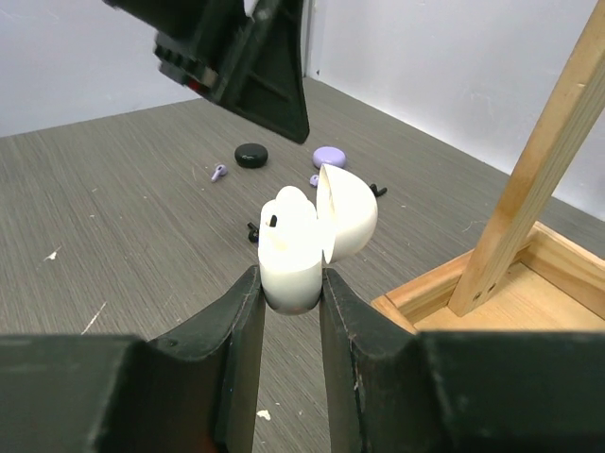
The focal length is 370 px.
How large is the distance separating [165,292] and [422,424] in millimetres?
352

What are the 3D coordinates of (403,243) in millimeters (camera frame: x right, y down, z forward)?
(123, 15, 434)

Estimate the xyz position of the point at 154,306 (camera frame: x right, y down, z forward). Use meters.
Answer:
(-0.133, 0.070, 0.344)

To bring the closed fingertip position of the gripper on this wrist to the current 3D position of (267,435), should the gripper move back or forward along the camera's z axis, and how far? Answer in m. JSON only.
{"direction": "forward", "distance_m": 0.115}

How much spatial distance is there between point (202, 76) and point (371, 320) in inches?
6.73

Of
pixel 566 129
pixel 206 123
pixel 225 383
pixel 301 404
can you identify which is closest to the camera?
pixel 225 383

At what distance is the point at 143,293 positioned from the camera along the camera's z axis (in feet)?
1.164

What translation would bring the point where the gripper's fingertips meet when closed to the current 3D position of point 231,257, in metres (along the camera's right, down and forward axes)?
(-0.069, 0.011, 0.250)

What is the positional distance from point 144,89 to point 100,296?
19.40 inches

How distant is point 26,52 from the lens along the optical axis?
0.569 meters

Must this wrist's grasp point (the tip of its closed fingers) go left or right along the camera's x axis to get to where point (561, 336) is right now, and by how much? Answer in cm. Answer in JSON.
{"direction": "right", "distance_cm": 2.7}

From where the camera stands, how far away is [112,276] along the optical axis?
1.207 feet

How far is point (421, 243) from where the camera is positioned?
1.430 feet

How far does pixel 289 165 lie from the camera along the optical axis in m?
0.551

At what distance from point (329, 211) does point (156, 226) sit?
0.351 meters

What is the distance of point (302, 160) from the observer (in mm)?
563

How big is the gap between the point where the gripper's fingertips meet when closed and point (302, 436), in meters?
0.174

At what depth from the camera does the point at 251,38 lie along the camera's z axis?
0.660 feet

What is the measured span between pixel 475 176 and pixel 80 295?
53.8cm

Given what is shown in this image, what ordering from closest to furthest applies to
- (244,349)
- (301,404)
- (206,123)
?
(244,349) → (301,404) → (206,123)

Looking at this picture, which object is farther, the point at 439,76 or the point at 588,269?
the point at 439,76

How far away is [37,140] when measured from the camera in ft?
1.853

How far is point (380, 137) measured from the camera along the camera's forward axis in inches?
25.31

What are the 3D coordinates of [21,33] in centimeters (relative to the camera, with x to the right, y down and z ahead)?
(-41.6, -29.7, 55.4)

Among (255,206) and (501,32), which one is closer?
(255,206)

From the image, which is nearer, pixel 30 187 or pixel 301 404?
pixel 301 404
